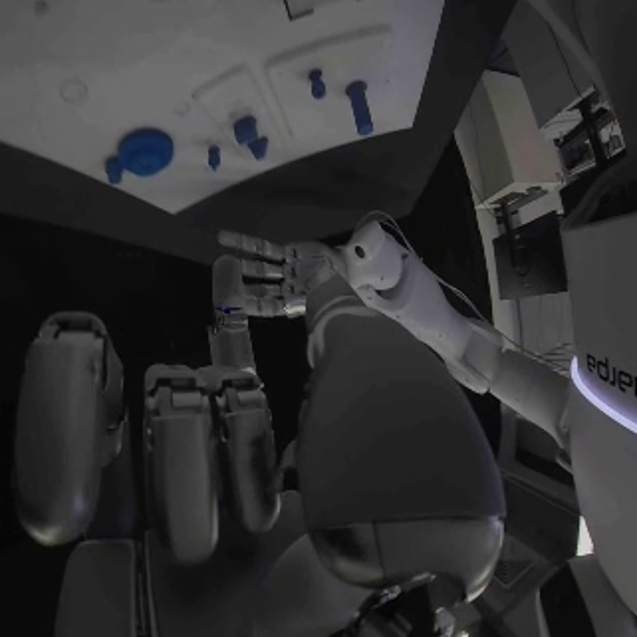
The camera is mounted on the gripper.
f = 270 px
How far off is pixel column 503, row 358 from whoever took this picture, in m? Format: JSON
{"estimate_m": 0.48}
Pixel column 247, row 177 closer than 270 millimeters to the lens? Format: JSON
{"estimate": false}
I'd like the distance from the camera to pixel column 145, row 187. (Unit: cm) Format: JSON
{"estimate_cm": 30}
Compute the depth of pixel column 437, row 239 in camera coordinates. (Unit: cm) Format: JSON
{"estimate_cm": 132}
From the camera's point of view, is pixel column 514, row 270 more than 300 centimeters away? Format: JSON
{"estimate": false}
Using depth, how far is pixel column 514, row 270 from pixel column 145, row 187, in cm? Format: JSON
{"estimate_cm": 180}
